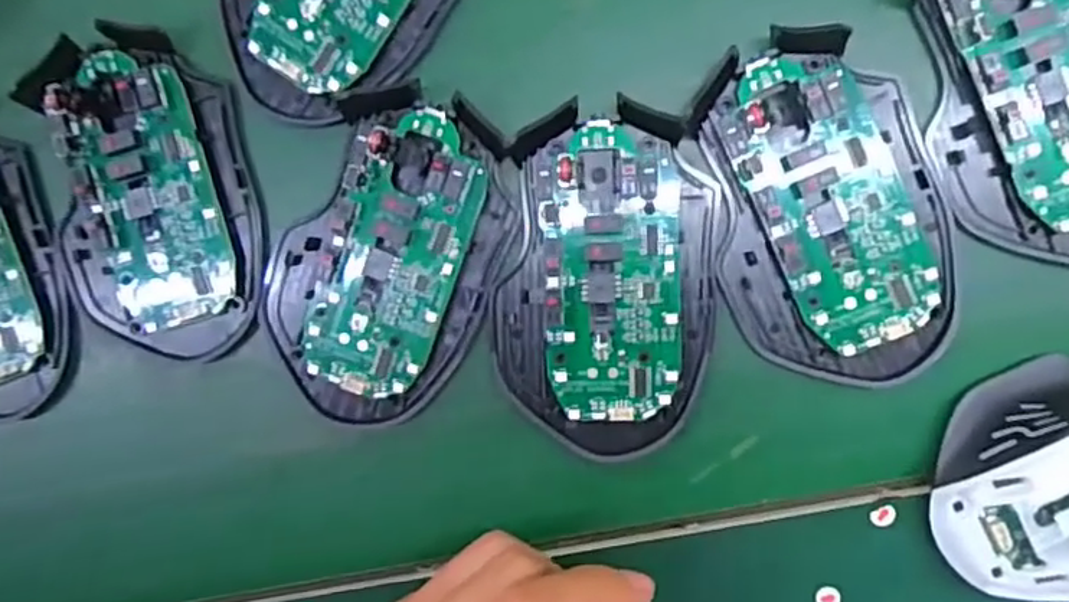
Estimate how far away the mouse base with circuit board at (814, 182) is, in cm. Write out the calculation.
Endpoints: (807, 26), (849, 383)
True span ≈ 11.7 cm
Span in the image = √((849 − 807)² + (383 − 26)²) = 359 px
Focal length ≈ 830 px
Depth = focal length × true span ÷ span in the image = 830 × 11.7 ÷ 359 = 27.1 cm
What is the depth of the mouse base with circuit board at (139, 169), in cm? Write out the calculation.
Endpoints: (98, 19), (207, 361)
True span ≈ 12.5 cm
Span in the image = √((207 − 98)² + (361 − 19)²) = 359 px
Depth = focal length × true span ÷ span in the image = 830 × 12.5 ÷ 359 = 28.9 cm
